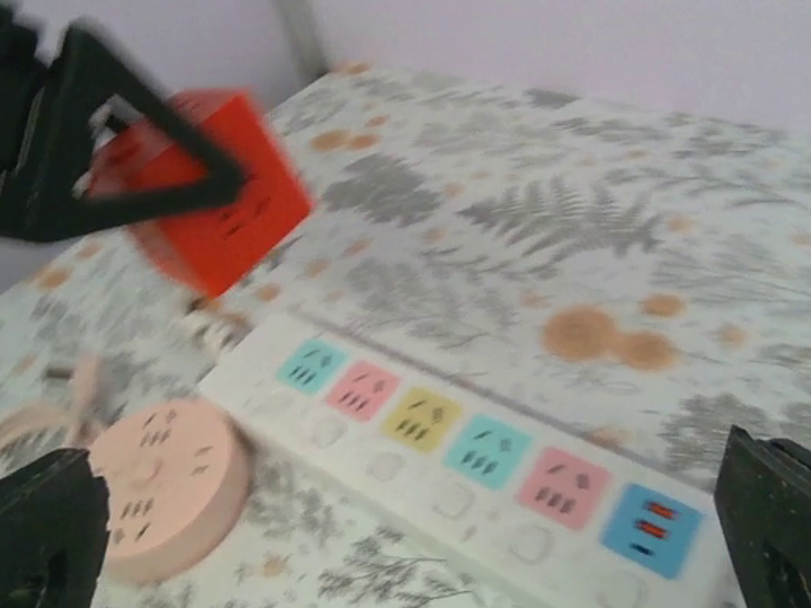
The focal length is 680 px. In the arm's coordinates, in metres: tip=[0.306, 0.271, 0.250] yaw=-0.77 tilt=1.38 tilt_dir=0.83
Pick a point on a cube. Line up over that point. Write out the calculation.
Cube: at (245, 227)
Spot straight below the gripper: below the picture
Gap right in the picture ≈ -0.082 m
Gap up in the picture ≈ 0.160 m
Picture right, in the arm's axes = (cos(yaw), sin(yaw)) = (cos(-0.77), sin(-0.77)) = (0.718, -0.696)
Picture up, in the arm's axes = (-sin(yaw), cos(yaw)) = (0.696, 0.718)
Move = gap right × picture right + gap up × picture up = -0.082 × (0.718, -0.696) + 0.160 × (0.696, 0.718) = (0.052, 0.172) m
Goal = tip + move = (0.306, 0.271) + (0.052, 0.172) = (0.358, 0.443) m
Length of the move = √(0.052² + 0.172²) = 0.180 m
Lined up already (within 0.02 m)? 0.180 ≥ 0.02, so no
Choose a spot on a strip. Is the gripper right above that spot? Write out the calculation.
Strip: at (466, 451)
Spot straight below the gripper: below the picture
Gap right in the picture ≈ -0.021 m
Gap up in the picture ≈ 0.155 m
Picture right, in the arm's axes = (cos(yaw), sin(yaw)) = (cos(-0.77), sin(-0.77)) = (0.718, -0.696)
Picture up, in the arm's axes = (-sin(yaw), cos(yaw)) = (0.696, 0.718)
Move = gap right × picture right + gap up × picture up = -0.021 × (0.718, -0.696) + 0.155 × (0.696, 0.718) = (0.093, 0.126) m
Goal = tip + move = (0.306, 0.271) + (0.093, 0.126) = (0.399, 0.397) m
Length of the move = √(0.093² + 0.126²) = 0.157 m
Lined up (within 0.02 m)? 0.157 ≥ 0.02, so no
